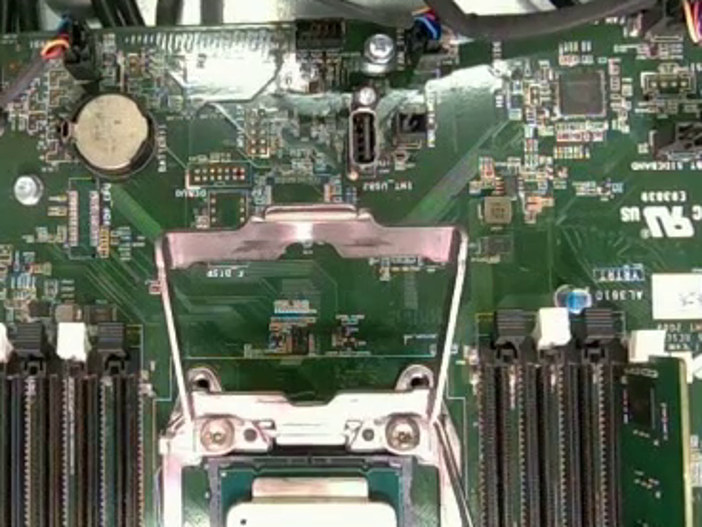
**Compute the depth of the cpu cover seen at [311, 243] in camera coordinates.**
Approx. 198 mm

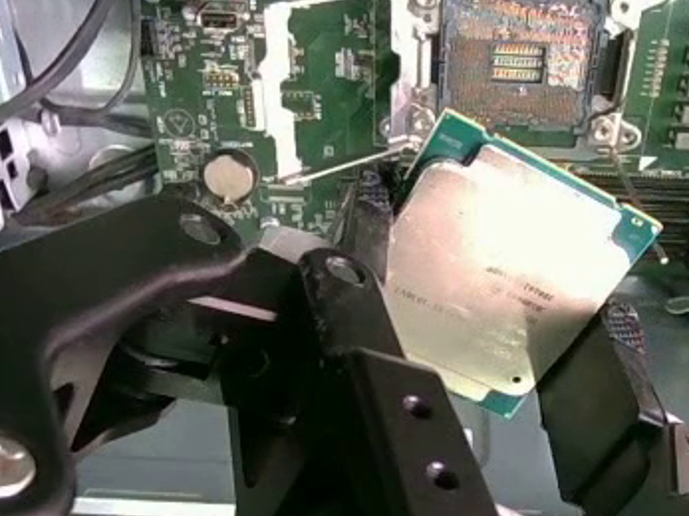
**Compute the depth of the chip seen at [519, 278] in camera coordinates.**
Approx. 142 mm

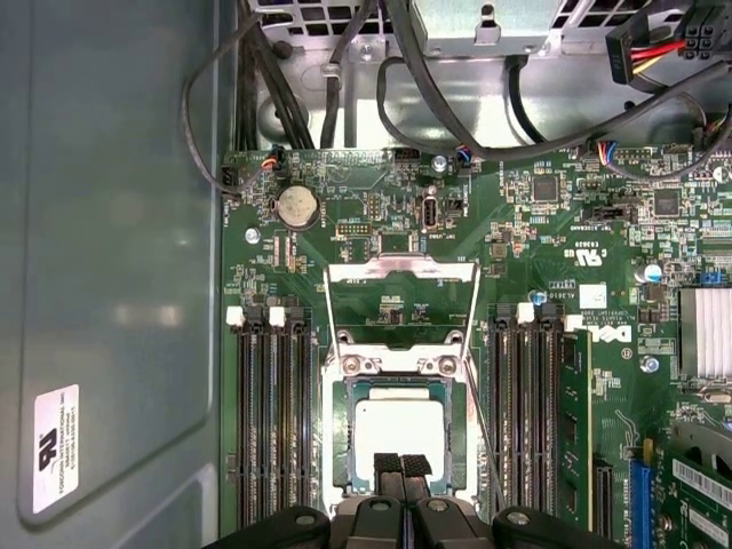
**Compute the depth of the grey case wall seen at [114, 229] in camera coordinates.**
Approx. 148 mm

